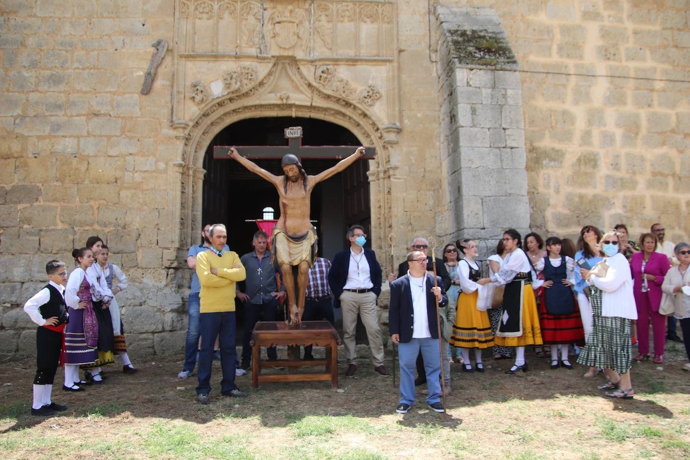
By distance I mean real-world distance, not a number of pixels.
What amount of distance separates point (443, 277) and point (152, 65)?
5065 mm

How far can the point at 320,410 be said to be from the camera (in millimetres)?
4422

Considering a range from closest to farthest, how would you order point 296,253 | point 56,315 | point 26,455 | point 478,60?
point 26,455
point 56,315
point 296,253
point 478,60

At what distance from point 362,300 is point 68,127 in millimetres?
4756

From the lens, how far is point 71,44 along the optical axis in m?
7.21

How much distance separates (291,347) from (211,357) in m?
0.97

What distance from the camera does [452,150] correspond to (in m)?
7.23

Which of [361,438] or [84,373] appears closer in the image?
[361,438]

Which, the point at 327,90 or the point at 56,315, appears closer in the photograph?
the point at 56,315

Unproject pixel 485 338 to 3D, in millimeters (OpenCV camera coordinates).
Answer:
(1456, 1128, 5391)

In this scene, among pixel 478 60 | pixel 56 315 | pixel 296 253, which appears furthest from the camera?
pixel 478 60

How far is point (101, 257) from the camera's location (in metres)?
5.61

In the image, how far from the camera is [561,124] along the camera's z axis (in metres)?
7.71

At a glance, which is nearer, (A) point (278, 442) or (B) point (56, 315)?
(A) point (278, 442)

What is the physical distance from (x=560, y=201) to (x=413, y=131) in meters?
2.37

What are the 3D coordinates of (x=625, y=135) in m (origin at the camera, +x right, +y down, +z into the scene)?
(4.22, -1.41, 7.81)

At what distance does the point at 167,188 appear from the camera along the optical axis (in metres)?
7.13

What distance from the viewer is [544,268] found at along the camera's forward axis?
5.74m

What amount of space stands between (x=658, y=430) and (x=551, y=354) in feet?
6.29

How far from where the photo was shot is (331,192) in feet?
37.7

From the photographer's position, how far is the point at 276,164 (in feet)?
35.3

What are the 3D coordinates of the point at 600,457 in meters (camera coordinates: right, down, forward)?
(1.68, 1.50, 3.41)

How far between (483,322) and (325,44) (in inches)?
180
